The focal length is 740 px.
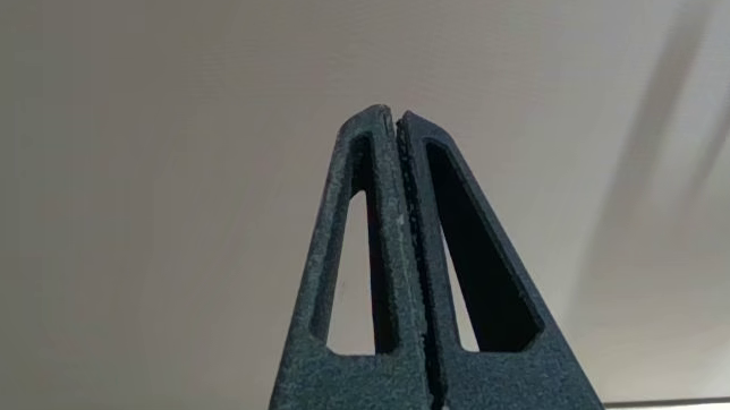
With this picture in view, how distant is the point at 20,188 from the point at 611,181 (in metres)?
0.507

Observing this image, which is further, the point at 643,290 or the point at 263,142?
the point at 643,290

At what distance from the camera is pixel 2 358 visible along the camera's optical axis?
0.777m

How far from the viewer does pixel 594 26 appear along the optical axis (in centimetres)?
54.0

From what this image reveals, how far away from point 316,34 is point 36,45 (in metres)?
0.204

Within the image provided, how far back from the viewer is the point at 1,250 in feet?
2.182

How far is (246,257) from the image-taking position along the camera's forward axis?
2.253 ft

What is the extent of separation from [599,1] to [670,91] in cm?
11.0

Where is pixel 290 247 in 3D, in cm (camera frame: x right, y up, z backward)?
(-6.8, -3.9, -67.8)

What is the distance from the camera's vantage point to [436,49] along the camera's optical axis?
0.544m

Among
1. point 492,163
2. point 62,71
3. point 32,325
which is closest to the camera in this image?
point 62,71

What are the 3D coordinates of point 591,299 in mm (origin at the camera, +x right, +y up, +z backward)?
(227, -95, -763)

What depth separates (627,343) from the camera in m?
0.821

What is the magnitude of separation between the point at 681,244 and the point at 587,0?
298 mm

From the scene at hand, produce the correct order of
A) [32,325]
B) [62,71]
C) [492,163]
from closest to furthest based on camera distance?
1. [62,71]
2. [492,163]
3. [32,325]

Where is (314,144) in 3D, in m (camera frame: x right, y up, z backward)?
(-0.041, 0.049, -0.598)

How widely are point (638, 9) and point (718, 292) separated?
0.367m

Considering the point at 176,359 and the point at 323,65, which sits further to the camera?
the point at 176,359

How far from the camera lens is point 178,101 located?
56.0 cm

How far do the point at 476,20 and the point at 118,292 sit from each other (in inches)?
16.79

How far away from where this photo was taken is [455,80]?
0.565 metres

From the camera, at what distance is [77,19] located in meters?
0.507

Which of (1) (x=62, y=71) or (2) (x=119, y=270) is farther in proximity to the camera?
(2) (x=119, y=270)
